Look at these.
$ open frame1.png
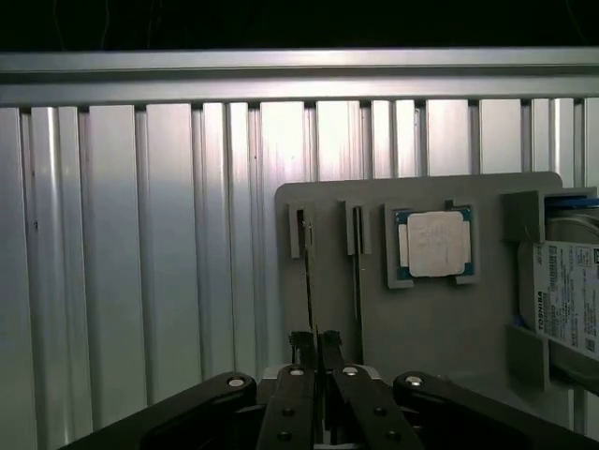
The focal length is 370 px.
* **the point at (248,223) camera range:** 10 inches
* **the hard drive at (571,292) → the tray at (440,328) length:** 3 inches
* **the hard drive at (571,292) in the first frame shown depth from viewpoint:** 8 inches
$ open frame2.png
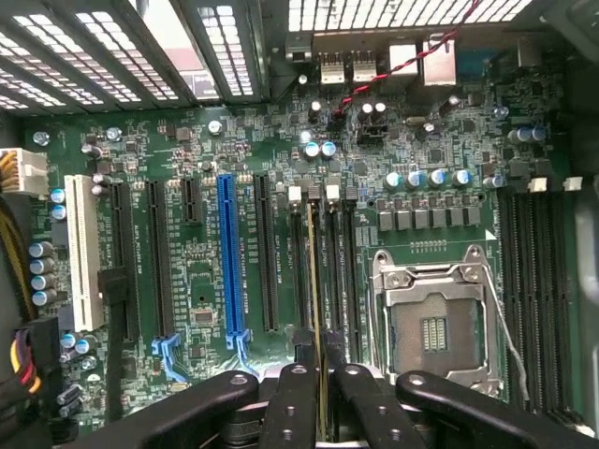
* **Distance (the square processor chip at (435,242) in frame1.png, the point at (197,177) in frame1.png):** 7 inches
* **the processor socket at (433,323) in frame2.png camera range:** 9 inches
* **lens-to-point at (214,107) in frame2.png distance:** 9 inches
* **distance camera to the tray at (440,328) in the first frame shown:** 10 inches
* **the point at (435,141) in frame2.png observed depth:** 9 inches
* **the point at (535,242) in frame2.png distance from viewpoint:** 9 inches
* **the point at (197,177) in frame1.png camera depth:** 10 inches
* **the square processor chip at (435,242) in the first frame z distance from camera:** 10 inches
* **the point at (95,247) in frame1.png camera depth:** 10 inches
